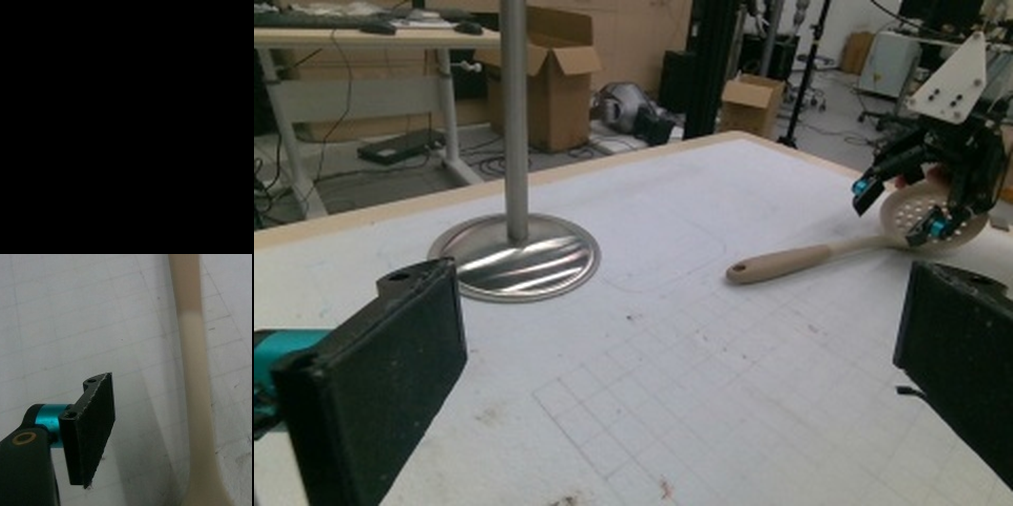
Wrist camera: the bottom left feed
Input: Range to the handle at pixel (197, 384)?
Output: 13.5 cm
Input: Range to the spot at pixel (179, 488)?
Output: 11.9 cm
Input: Range to the spot at pixel (176, 447)?
Output: 12.6 cm
Input: Range to the spot at pixel (192, 337)?
Output: 14.7 cm
Input: Range to the spot at pixel (90, 439)?
Output: 7.6 cm
